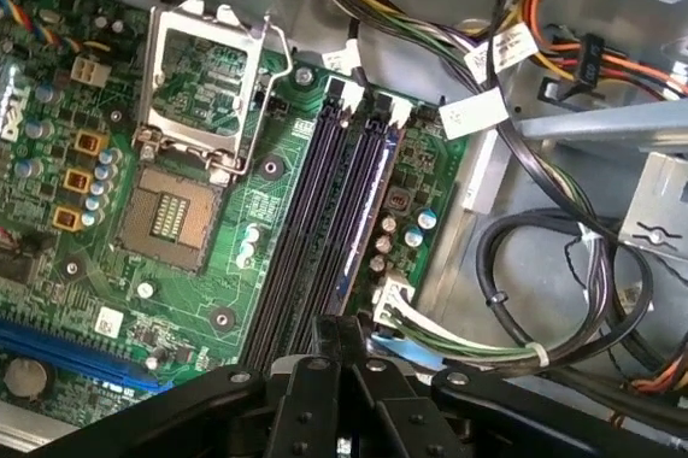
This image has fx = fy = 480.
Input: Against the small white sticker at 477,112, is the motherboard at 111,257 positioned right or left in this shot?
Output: Left
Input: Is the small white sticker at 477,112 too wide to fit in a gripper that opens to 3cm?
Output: No
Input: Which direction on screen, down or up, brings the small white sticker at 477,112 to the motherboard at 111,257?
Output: Down
